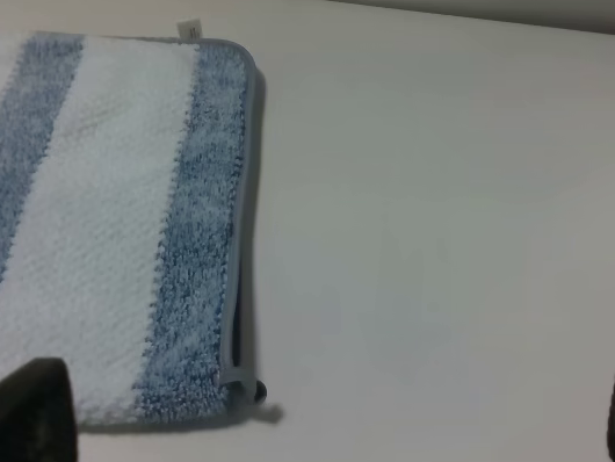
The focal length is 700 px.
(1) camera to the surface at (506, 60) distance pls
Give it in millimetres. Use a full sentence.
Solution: Relative to the camera, the surface at (506, 60) sits at a depth of 617 mm.
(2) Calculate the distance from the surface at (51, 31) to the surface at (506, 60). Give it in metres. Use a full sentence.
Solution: distance from the surface at (51, 31) to the surface at (506, 60) is roughly 0.389 m
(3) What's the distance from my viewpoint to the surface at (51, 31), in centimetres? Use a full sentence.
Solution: The surface at (51, 31) appears at a camera distance of 60.0 cm.
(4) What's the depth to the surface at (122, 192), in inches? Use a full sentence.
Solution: From where the picture was taken, the surface at (122, 192) is about 18.5 in away.
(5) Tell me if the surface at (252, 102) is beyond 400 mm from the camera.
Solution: yes
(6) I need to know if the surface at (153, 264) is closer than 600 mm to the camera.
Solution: yes
